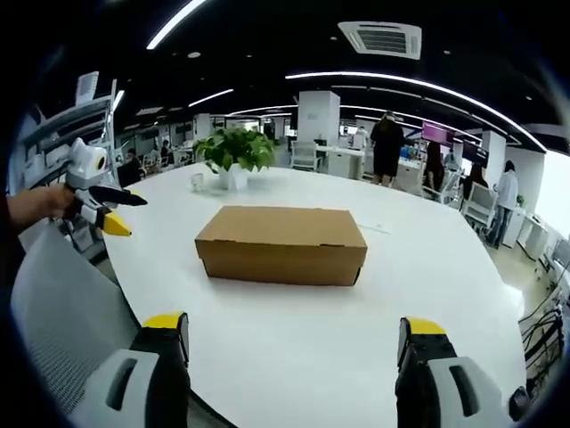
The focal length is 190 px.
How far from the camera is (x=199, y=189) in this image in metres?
0.856

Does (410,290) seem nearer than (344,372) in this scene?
No

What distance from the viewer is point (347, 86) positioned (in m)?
4.098

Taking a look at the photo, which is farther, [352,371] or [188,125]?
[188,125]

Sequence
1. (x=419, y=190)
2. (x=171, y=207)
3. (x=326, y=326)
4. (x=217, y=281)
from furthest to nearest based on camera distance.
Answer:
1. (x=419, y=190)
2. (x=171, y=207)
3. (x=217, y=281)
4. (x=326, y=326)

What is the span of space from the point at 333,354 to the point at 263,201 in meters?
0.599

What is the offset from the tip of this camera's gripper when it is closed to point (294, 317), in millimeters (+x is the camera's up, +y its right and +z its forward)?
(-85, -9, 149)

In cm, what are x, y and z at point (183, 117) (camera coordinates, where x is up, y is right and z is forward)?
(402.4, -391.5, 506.8)

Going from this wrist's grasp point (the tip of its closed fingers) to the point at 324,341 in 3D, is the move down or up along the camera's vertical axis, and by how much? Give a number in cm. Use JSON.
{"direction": "down", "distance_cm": 10.7}

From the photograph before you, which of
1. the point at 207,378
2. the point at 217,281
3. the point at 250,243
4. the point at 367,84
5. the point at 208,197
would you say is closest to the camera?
the point at 207,378

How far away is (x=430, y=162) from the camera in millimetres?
2009

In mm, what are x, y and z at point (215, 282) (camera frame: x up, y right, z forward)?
(-103, -151, 335)

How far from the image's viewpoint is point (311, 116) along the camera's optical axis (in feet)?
16.323

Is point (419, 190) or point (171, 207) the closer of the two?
point (171, 207)

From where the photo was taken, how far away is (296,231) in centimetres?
33.4

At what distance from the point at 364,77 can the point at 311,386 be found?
540.1 cm

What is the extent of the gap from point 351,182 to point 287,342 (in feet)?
3.272

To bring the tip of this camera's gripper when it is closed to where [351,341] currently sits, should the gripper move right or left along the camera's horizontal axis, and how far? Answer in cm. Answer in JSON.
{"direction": "right", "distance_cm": 7.5}

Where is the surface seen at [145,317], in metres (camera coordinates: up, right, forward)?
(-0.158, -0.262, 0.231)

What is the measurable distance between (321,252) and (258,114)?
6559 mm

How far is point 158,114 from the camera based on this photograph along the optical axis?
4.305 metres

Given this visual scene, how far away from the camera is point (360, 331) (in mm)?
249

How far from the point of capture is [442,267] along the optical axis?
372 mm

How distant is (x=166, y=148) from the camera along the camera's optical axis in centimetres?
492.0

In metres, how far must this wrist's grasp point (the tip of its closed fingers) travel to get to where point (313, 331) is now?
0.161

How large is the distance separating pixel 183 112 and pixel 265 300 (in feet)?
24.426

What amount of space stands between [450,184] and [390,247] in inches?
93.03
